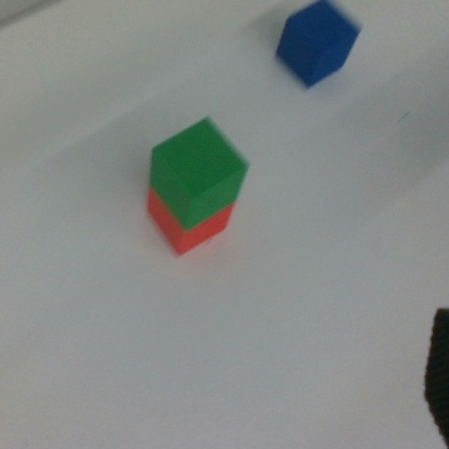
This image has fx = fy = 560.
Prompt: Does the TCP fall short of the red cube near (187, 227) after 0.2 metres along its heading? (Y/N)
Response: Y

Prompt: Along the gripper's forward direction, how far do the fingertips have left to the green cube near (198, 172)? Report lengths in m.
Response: approx. 0.276 metres

